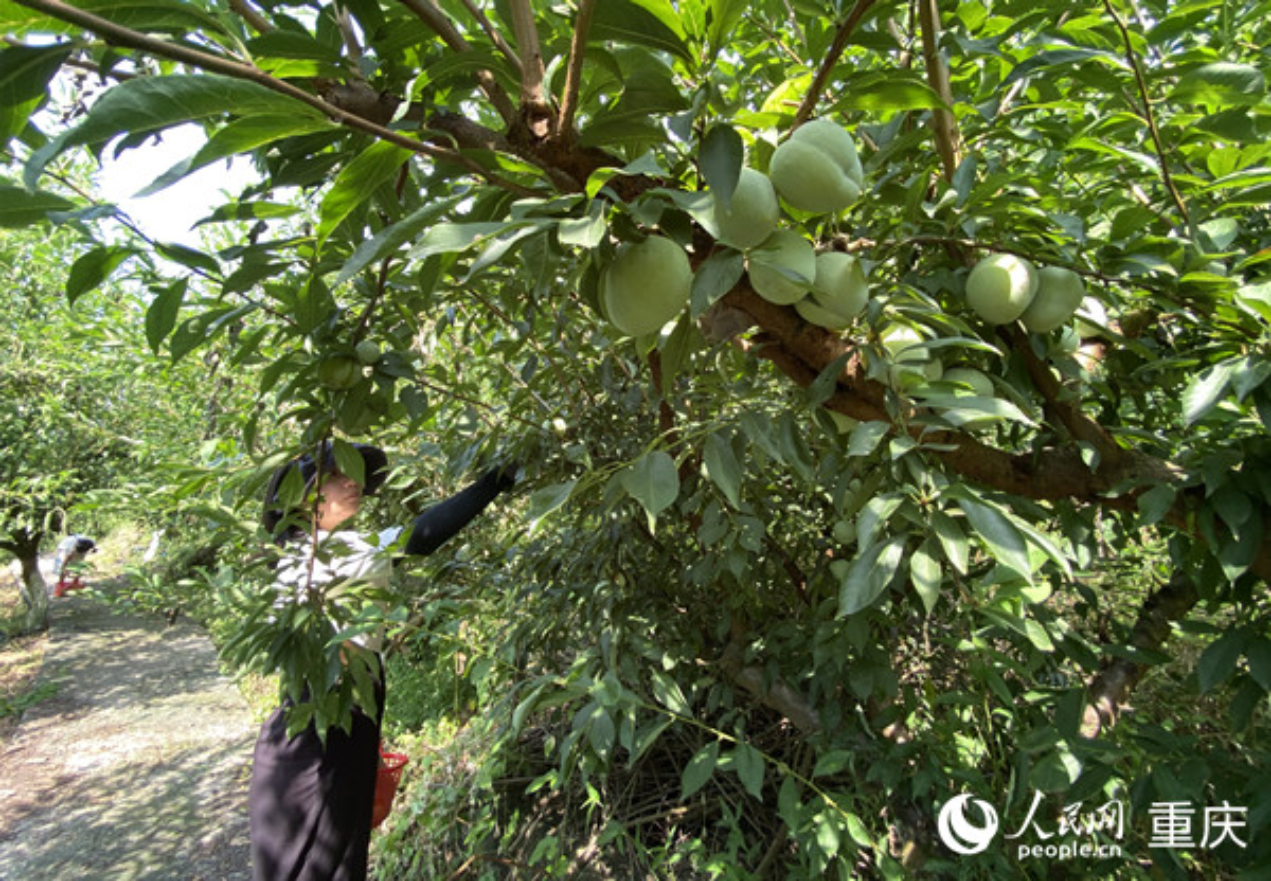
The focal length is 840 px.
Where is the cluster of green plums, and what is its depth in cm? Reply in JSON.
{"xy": [759, 238], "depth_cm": 43.8}
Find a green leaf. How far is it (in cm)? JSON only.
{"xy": [164, 111], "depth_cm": 36.1}
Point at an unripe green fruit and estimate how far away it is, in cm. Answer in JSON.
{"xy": [647, 284], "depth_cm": 42.0}
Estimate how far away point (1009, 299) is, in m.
0.52
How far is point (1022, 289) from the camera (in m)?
0.51
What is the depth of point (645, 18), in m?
0.42
